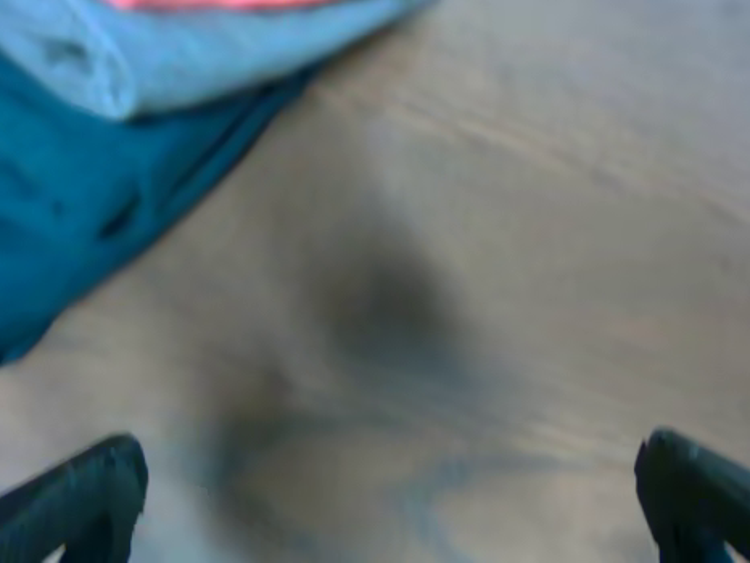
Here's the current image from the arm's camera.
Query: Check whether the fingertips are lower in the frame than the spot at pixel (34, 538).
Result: no
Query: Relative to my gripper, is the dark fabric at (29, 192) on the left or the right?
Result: left
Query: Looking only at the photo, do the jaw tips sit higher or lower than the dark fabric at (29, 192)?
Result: lower
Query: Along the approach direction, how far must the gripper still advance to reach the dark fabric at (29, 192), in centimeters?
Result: ~12.3cm
